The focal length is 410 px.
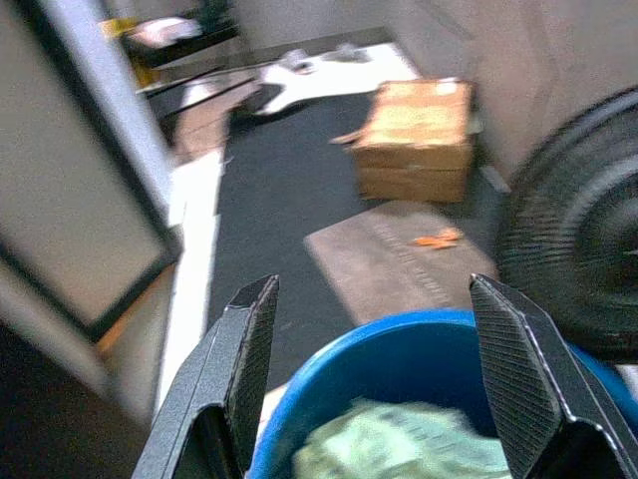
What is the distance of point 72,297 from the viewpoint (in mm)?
880

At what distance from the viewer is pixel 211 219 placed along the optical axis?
4.007 ft

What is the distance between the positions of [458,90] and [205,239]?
0.833 m

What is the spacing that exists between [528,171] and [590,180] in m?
0.066

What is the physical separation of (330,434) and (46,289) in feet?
2.465

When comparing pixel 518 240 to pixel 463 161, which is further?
pixel 463 161

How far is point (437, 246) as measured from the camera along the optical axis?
104.1cm

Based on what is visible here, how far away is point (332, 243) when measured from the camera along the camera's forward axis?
1.096 meters

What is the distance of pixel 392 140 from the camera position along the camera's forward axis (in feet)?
3.486

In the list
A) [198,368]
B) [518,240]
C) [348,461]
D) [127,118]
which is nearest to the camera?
[198,368]

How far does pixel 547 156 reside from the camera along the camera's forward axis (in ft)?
1.373

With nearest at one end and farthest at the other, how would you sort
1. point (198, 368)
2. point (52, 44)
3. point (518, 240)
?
point (198, 368) < point (518, 240) < point (52, 44)

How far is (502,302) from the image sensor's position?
0.293ft

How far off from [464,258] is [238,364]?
998mm

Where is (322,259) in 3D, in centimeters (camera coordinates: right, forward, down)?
(-0.6, 106.3, 5.0)

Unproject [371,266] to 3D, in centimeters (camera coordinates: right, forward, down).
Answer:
(11.6, 102.6, 6.5)

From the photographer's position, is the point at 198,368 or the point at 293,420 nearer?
the point at 198,368

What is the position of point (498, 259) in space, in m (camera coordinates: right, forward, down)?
(0.198, 0.465, 0.022)

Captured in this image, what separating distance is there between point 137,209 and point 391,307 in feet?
2.142

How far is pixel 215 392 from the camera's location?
2.75 inches

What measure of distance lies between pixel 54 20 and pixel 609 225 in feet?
3.275

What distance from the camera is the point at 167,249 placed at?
3.581 feet

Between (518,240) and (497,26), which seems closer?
(518,240)
